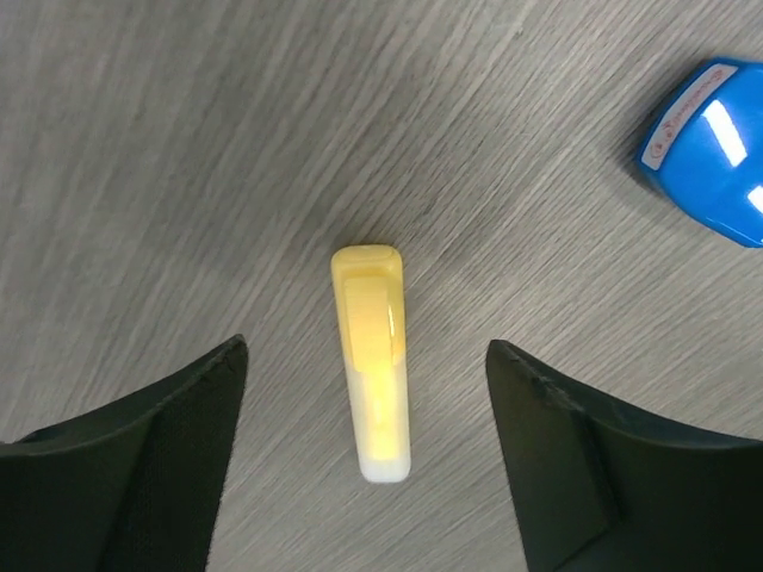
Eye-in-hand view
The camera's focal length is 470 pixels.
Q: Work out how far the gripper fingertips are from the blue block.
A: I'd put it at 109 mm.
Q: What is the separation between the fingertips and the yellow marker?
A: About 19 mm straight-line.
